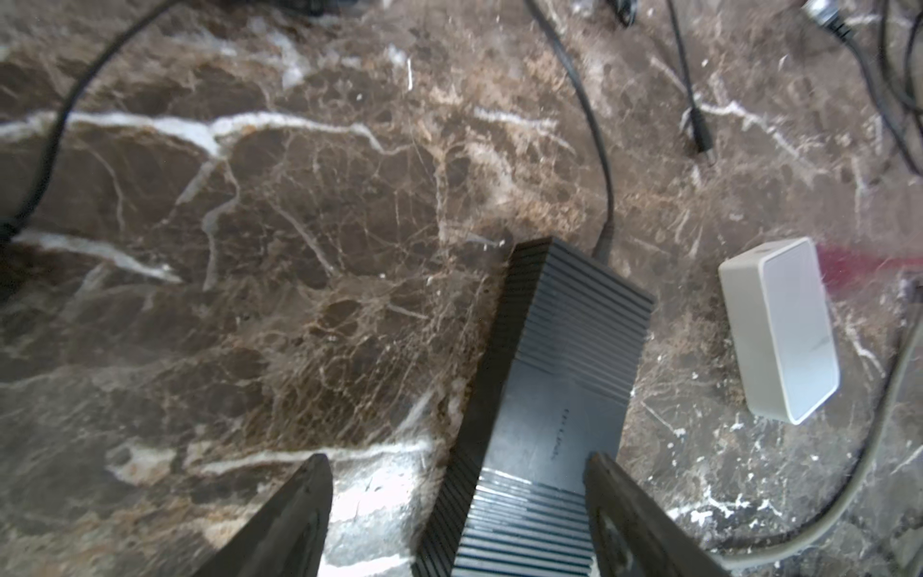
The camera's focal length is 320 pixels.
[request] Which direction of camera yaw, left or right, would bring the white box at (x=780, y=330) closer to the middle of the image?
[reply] right
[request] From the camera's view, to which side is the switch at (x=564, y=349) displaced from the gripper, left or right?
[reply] right
